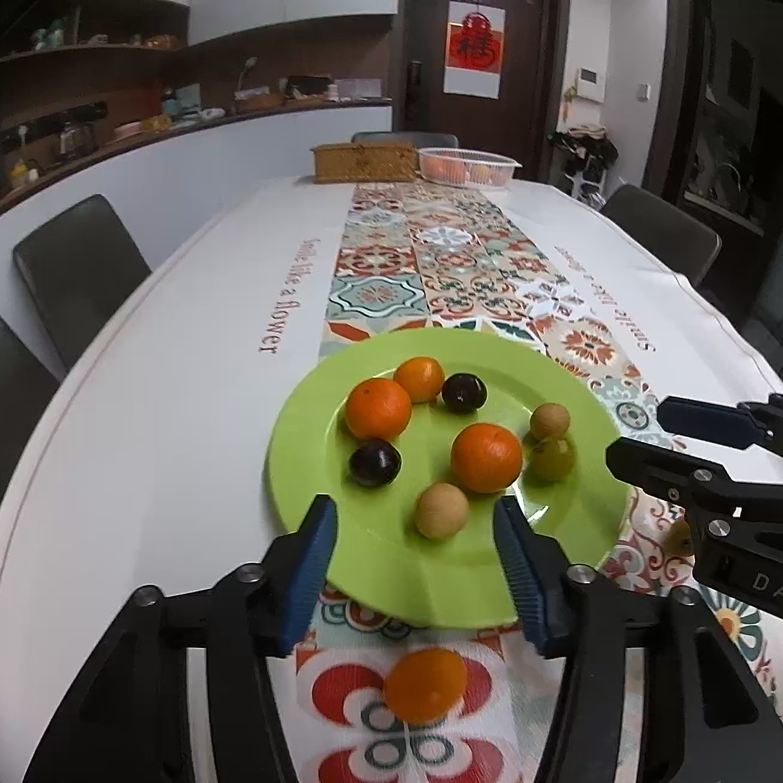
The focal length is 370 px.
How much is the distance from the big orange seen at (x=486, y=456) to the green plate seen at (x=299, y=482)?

The distance is about 0.102 m.

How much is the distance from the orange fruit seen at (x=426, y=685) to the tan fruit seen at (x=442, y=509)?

The distance is about 0.085 m.

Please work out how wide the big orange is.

0.040 m wide.

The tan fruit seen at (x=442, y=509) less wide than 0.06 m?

Yes.

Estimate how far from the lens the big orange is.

About 0.188 m from the camera.

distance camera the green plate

Depth: 0.194 m.

